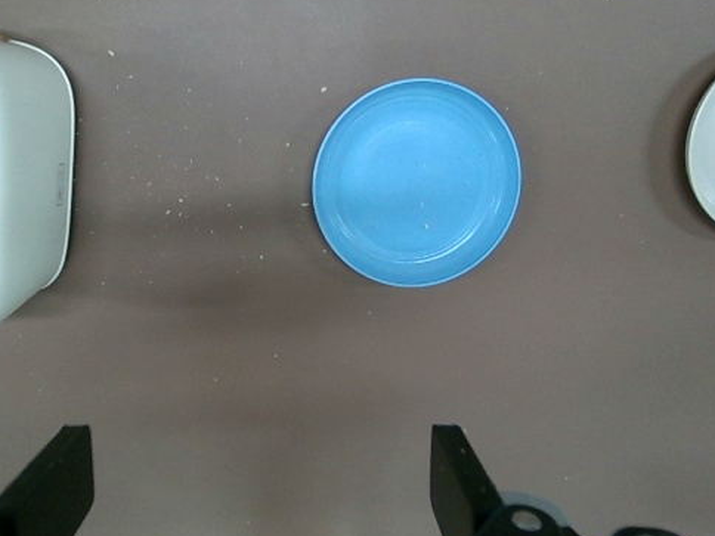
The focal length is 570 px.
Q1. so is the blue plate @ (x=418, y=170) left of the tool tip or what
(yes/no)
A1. no

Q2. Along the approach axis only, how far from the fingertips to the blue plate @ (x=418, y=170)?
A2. 39.7 centimeters

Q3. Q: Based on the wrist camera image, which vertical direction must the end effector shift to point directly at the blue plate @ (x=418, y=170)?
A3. up

